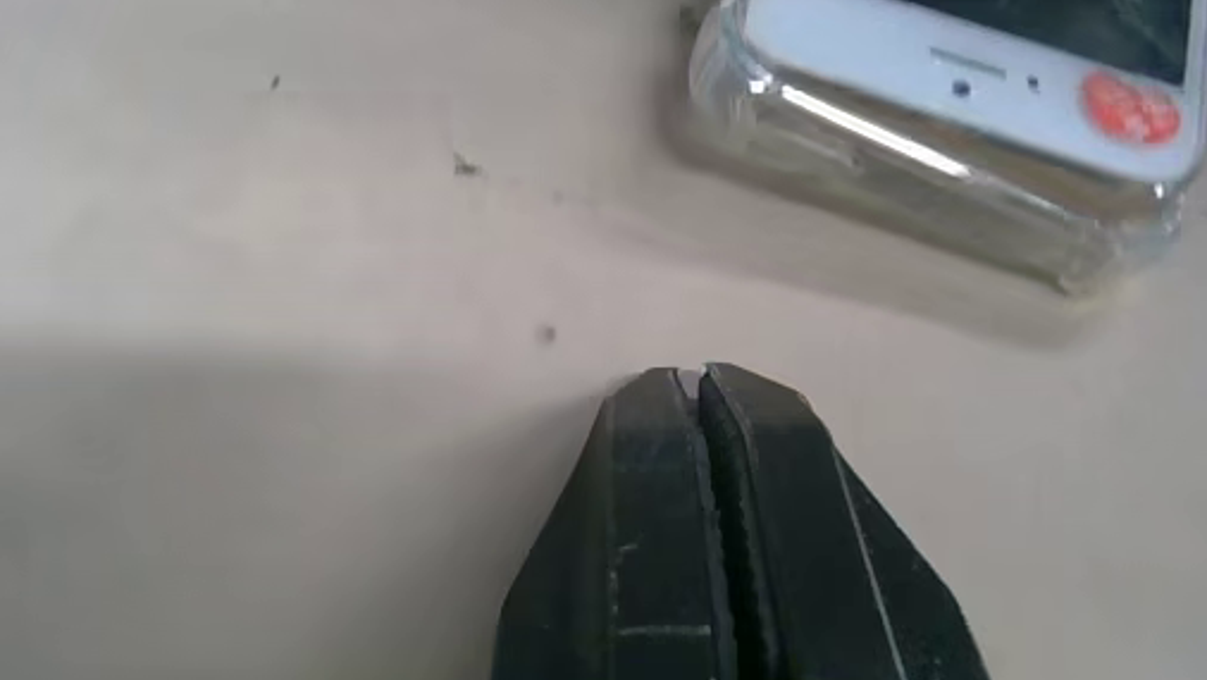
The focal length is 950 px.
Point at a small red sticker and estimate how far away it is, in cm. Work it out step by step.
Position in the image: (1134, 113)
Endpoints: (1081, 96), (1179, 127)
Size in the image = √((1179 − 1081)² + (127 − 96)²) = 103 px
Real size ≈ 1.2 cm
Depth = focal length × real size / size in the image = 950 × 1.2 / 103 = 11.1 cm
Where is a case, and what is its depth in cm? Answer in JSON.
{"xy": [983, 196], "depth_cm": 11.2}
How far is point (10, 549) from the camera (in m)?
0.087
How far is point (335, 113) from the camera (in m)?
0.115
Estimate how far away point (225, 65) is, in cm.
11.6
